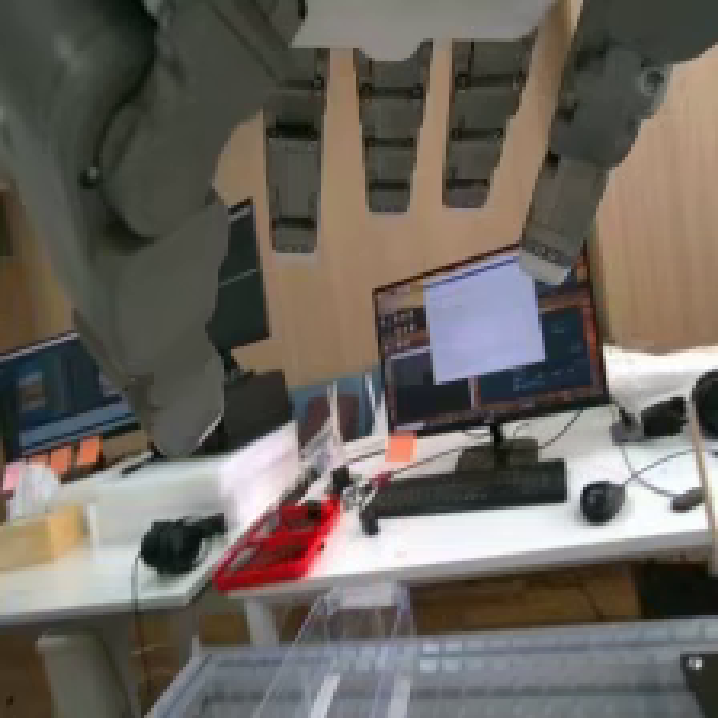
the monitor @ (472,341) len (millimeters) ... 523
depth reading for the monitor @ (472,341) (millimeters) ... 1112
